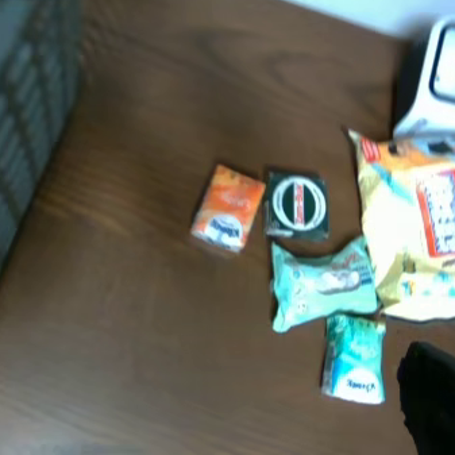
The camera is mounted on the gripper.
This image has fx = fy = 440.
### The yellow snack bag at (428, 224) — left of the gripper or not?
No

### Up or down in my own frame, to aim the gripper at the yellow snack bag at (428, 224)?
Shift down.

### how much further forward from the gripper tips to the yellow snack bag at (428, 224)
About 31.3 cm, forward only.

